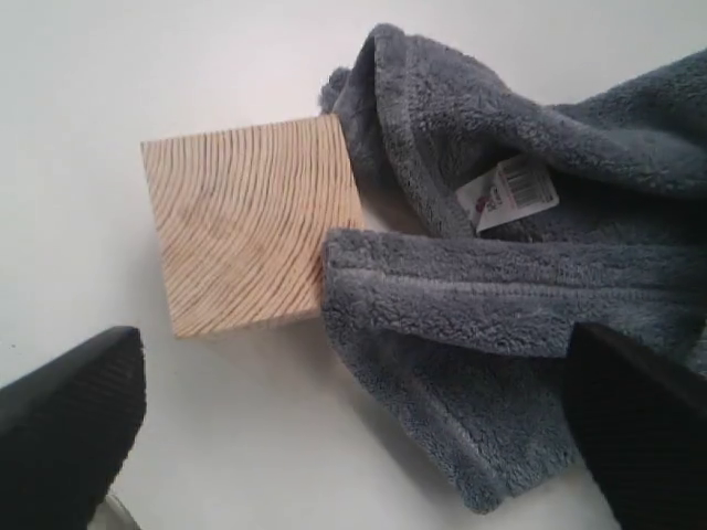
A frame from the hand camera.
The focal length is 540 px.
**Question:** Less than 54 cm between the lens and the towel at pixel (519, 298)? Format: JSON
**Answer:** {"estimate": true}

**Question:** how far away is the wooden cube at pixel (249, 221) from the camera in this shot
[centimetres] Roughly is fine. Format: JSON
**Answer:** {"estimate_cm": 21}

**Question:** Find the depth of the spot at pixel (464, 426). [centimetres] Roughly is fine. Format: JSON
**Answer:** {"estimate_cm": 26}

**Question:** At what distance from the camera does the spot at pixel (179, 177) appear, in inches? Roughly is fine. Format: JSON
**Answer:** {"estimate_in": 8}

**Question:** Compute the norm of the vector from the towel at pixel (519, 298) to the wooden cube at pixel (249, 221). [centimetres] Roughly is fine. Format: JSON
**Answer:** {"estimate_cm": 11}

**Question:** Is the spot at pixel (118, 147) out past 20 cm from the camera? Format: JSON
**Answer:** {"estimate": true}

